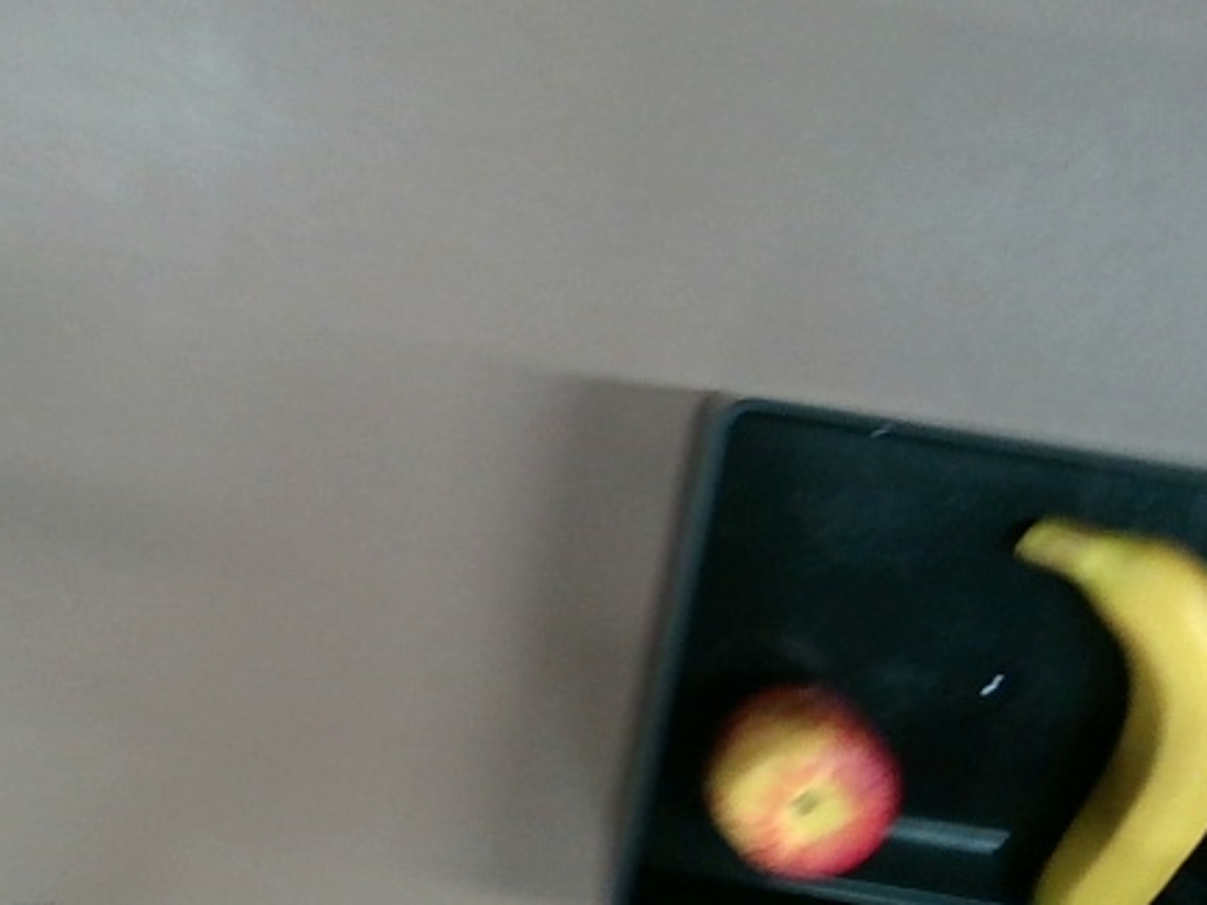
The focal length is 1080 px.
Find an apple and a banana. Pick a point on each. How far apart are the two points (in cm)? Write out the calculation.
Apple: pixel (803, 778), depth ≈ 41.9 cm
Banana: pixel (1177, 620), depth ≈ 42.2 cm
Difference across the image ≈ 16.2 cm
Depth difference = 42.2 − 41.9 = 0.3 cm
Distance = √(difference across the image² + depth difference²) = √(16.2² + 0.3²) = 16.2 cm
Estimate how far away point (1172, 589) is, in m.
0.421
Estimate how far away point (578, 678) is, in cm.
48.9
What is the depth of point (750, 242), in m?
0.432
